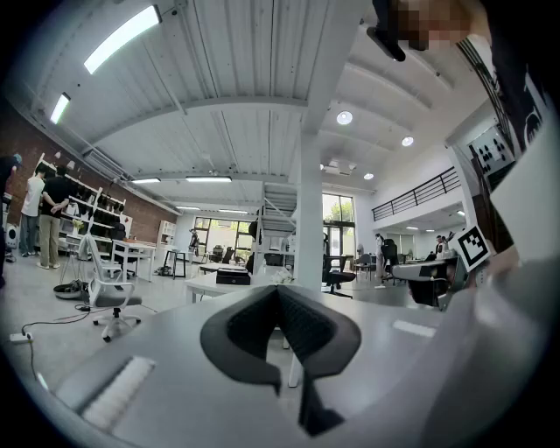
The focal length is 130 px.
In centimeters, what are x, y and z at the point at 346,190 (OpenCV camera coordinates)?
(410.3, -186.8, 715.0)

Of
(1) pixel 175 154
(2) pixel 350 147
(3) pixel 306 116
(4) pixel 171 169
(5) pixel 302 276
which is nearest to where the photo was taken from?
(5) pixel 302 276

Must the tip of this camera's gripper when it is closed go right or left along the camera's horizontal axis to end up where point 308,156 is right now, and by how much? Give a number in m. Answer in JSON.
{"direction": "right", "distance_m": 0.401}

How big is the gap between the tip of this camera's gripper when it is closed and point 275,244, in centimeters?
624.2

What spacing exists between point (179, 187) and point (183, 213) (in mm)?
1580

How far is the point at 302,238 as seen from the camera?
51.71 inches

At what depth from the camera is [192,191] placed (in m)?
4.401

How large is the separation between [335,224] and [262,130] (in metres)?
6.147

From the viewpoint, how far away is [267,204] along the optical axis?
7.938 ft

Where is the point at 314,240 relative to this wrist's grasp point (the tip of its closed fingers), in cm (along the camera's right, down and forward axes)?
(38.1, 13.5, 120.3)

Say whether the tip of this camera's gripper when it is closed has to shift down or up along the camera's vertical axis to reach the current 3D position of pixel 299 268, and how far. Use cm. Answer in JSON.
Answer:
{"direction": "down", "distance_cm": 40.2}

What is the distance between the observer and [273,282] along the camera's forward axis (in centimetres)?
107.3

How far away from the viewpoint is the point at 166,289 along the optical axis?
2.058 meters

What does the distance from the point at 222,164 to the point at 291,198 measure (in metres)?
2.034

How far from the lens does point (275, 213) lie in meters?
2.725

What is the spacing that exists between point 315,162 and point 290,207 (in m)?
1.106

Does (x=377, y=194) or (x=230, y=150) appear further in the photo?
(x=377, y=194)

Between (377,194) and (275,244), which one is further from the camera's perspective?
(377,194)

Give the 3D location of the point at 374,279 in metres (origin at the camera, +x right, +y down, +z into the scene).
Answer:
(3.147, 1.867, 3.492)

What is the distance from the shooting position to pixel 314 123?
1.537m

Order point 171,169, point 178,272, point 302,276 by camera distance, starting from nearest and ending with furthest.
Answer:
point 302,276 → point 171,169 → point 178,272

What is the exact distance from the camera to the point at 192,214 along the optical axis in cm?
524.5

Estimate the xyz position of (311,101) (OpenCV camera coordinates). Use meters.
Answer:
(0.425, -1.451, 1.225)

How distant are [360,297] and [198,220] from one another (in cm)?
630.6

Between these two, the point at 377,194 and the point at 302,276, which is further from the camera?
the point at 377,194

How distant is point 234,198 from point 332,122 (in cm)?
441.9

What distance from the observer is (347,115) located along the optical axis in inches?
122.77
